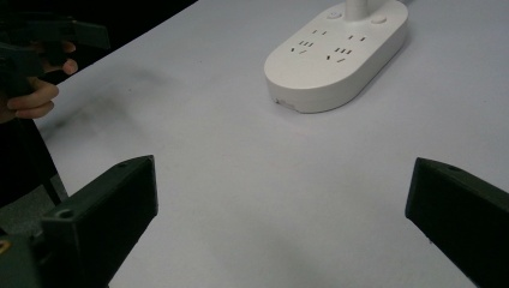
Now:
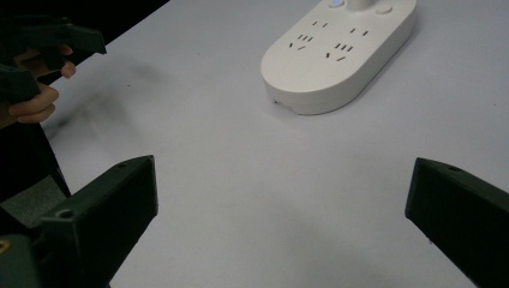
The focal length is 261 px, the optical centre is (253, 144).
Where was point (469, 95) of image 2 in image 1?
[461, 94]
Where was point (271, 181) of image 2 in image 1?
[275, 174]
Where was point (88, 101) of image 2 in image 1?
[87, 104]
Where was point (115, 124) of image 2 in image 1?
[115, 124]
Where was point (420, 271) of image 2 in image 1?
[426, 253]
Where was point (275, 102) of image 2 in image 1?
[277, 102]
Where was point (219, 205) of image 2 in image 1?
[222, 197]
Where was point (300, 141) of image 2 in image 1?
[302, 136]
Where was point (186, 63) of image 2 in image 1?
[188, 69]
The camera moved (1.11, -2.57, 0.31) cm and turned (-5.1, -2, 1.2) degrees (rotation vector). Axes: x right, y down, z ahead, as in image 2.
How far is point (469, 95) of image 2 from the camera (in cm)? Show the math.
In image 1: (461, 94)
Lens distortion: small
Without the rotation = (461, 94) rotated by (5.1, 2, -1.2) degrees = (480, 63)
Shift in y = 63 − 95 = -32 px
Pixels from centre = 63 − 144 = -81 px
Depth = (focal length × move down − pixels from centre × move ahead) ÷ shift = (261 × (-2.57) − (-81) × 0.31) ÷ (-32) = (-670.77 − (-25.11)) ÷ (-32) = -645.66 ÷ (-32) = 20.2 cm
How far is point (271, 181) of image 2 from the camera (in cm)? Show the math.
In image 1: (275, 174)
Lens distortion: small
Without the rotation = (275, 174) rotated by (5.1, 2, -1.2) degrees = (284, 150)
Shift in y = 150 − 181 = -31 px
Pixels from centre = 150 − 144 = 6 px
Depth = (focal length × move down − pixels from centre × move ahead) ÷ shift = (261 × (-2.57) − 6 × 0.31) ÷ (-31) = (-670.77 − 1.86) ÷ (-31) = -672.63 ÷ (-31) = 21.7 cm
